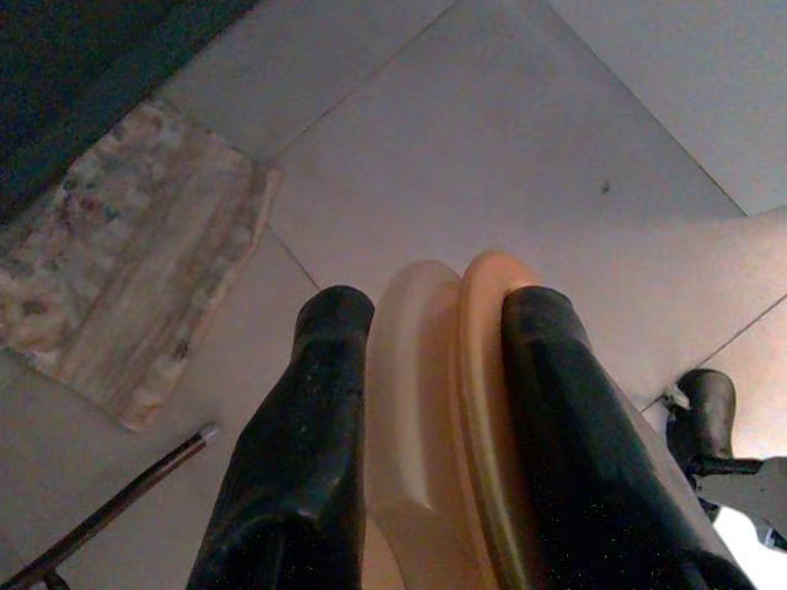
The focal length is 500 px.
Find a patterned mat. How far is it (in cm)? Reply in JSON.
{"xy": [137, 282], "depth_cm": 61.3}
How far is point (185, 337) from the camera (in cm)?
61.1
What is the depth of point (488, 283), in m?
0.090
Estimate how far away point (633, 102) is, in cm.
56.8
